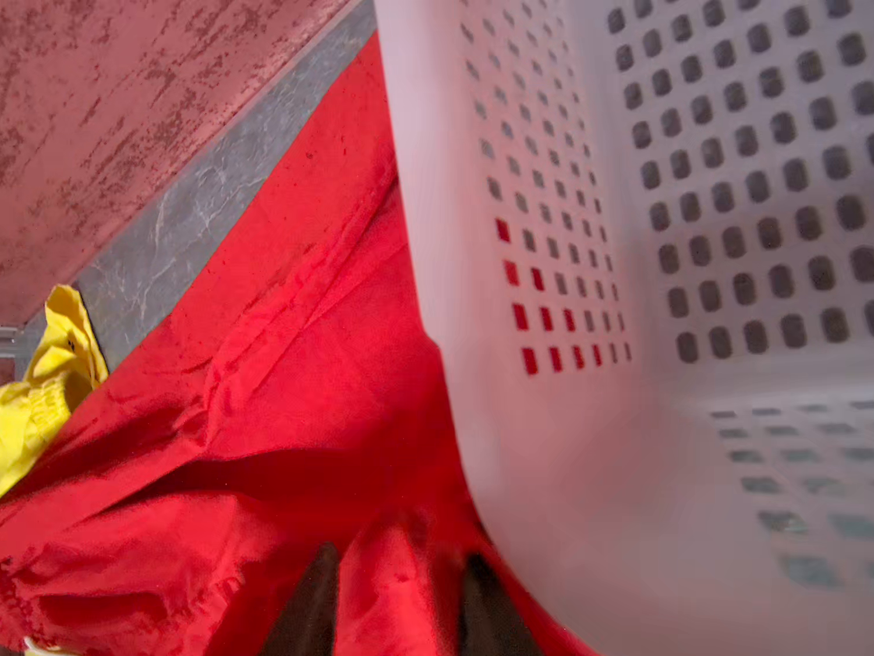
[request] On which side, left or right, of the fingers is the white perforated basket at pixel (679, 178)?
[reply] right
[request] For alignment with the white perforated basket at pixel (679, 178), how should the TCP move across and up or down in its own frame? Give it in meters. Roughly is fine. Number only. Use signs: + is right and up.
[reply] 0.11, 0.07
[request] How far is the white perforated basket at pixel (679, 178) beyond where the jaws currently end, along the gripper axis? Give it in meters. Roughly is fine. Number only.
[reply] 0.10
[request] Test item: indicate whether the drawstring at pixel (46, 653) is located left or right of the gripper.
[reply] left
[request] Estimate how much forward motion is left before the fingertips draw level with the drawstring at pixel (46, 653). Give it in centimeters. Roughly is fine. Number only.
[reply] 12
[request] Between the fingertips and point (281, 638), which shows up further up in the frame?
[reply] the fingertips
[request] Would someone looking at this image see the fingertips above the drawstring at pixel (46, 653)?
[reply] yes
